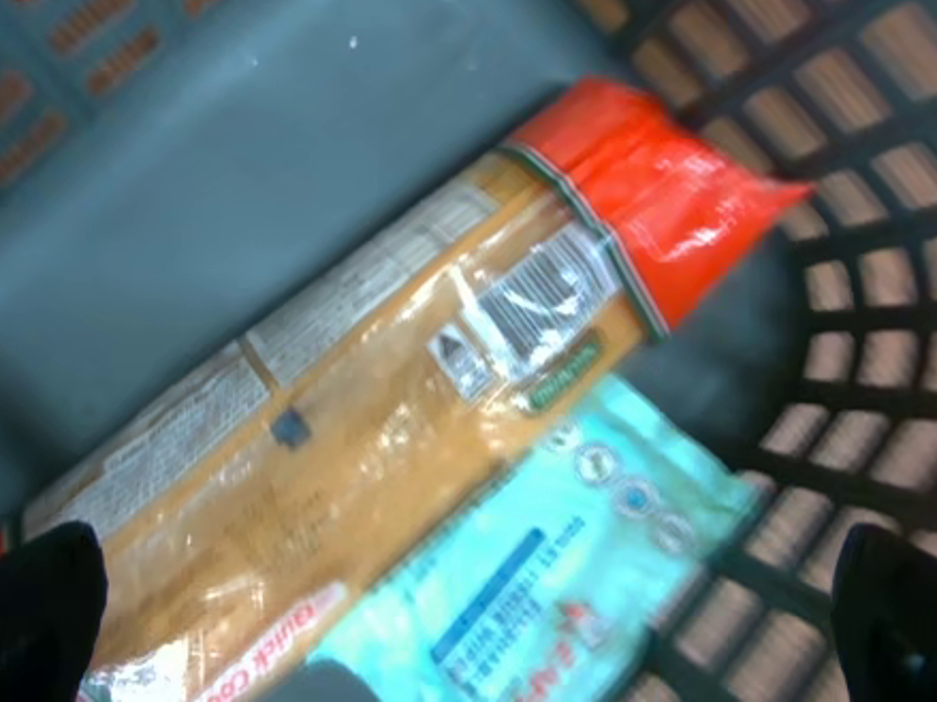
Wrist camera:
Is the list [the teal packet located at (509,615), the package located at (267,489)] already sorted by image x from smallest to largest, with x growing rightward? no
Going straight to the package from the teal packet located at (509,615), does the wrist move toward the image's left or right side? left
